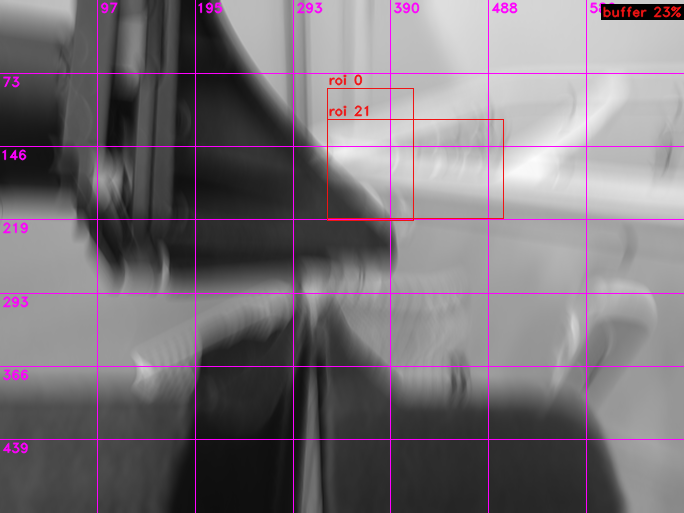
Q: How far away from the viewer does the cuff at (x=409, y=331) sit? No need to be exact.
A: 170 millimeters
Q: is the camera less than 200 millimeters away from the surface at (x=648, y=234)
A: yes
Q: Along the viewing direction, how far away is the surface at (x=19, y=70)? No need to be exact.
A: 125 millimeters
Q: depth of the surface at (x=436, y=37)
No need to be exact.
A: 633 millimeters
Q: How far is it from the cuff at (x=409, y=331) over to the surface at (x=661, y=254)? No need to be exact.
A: 523 millimeters
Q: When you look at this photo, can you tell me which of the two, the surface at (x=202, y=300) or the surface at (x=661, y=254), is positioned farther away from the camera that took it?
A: the surface at (x=202, y=300)
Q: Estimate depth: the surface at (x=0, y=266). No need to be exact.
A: 499 millimeters
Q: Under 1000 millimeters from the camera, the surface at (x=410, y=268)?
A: yes
